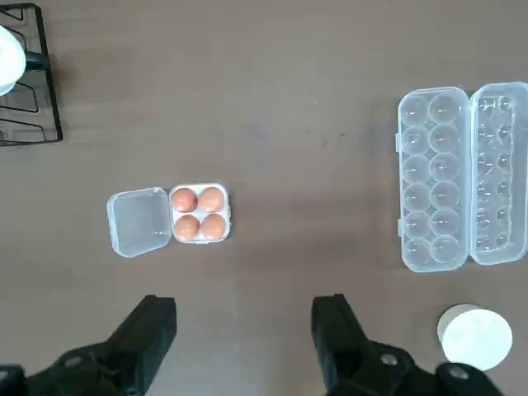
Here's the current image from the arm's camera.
What distance is the egg near (211, 197) from the camera at (m)?
approx. 0.537m

Width across the egg near (211, 197), please. Measure in m.
approx. 0.044m

